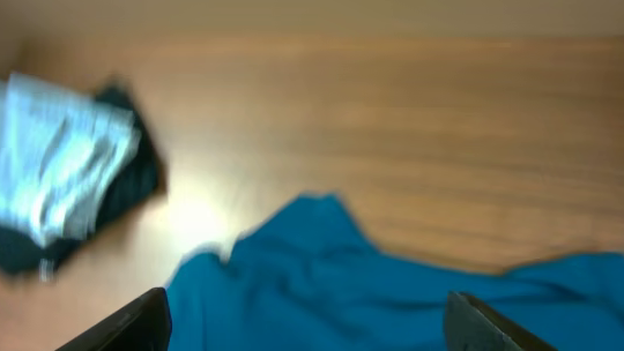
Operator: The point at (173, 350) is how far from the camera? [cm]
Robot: Roughly 50.7cm
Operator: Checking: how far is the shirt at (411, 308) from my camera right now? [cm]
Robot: Roughly 46.5cm
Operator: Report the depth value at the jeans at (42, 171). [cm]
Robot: Roughly 57.1cm
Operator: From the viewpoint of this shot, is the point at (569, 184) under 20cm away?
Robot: No
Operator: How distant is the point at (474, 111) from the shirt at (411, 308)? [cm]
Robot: Roughly 30.1cm
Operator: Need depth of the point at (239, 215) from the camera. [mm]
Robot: Roughly 567mm
